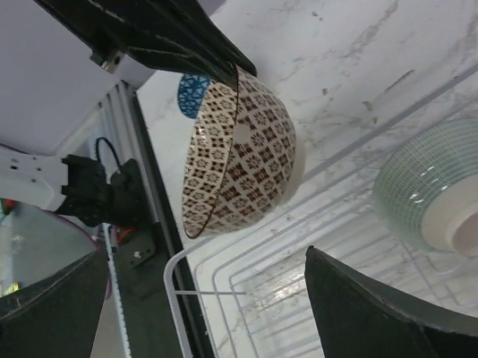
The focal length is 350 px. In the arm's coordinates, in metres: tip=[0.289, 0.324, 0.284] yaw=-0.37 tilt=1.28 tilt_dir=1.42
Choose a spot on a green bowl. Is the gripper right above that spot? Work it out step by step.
Green bowl: at (456, 150)
Where the gripper would land: (363, 302)
Offset right in the image ≈ 0.102 m
Offset up in the image ≈ 0.083 m
Image right, in the arm's axes = (cos(yaw), sin(yaw)) = (cos(-0.37), sin(-0.37)) = (0.932, -0.362)
Image up, in the arm's axes = (-sin(yaw), cos(yaw)) = (0.362, 0.932)
Move = offset right · image right + offset up · image up = 0.102 · (0.932, -0.362) + 0.083 · (0.362, 0.932) = (0.125, 0.040) m
Target = tip + move = (0.289, 0.324) + (0.125, 0.040) = (0.414, 0.364) m
Length of the move = √(0.125² + 0.040²) = 0.131 m
Lined up (within 0.02 m)? 0.131 ≥ 0.02, so no
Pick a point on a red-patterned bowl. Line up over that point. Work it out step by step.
Red-patterned bowl: at (243, 159)
Where the gripper would land: (363, 302)
Offset right in the image ≈ 0.007 m, ignoring height (the point only appears left of the landing spot because of the viewpoint)
Offset up in the image ≈ 0.055 m
Image right, in the arm's axes = (cos(yaw), sin(yaw)) = (cos(-0.37), sin(-0.37)) = (0.932, -0.362)
Image up, in the arm's axes = (-sin(yaw), cos(yaw)) = (0.362, 0.932)
Move = offset right · image right + offset up · image up = 0.007 · (0.932, -0.362) + 0.055 · (0.362, 0.932) = (0.026, 0.049) m
Target = tip + move = (0.289, 0.324) + (0.026, 0.049) = (0.315, 0.373) m
Length of the move = √(0.026² + 0.049²) = 0.055 m
Lined up before the move (within 0.02 m)? 0.055 ≥ 0.02, so no
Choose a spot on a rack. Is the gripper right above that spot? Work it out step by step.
Rack: at (251, 291)
Where the gripper would land: (363, 302)
Offset right in the image ≈ -0.132 m
Offset up in the image ≈ 0.022 m
Image right, in the arm's axes = (cos(yaw), sin(yaw)) = (cos(-0.37), sin(-0.37)) = (0.932, -0.362)
Image up, in the arm's axes = (-sin(yaw), cos(yaw)) = (0.362, 0.932)
Move = offset right · image right + offset up · image up = -0.132 · (0.932, -0.362) + 0.022 · (0.362, 0.932) = (-0.115, 0.068) m
Target = tip + move = (0.289, 0.324) + (-0.115, 0.068) = (0.174, 0.392) m
Length of the move = √((-0.115)² + 0.068²) = 0.134 m
Lined up (within 0.02 m)? 0.134 ≥ 0.02, so no
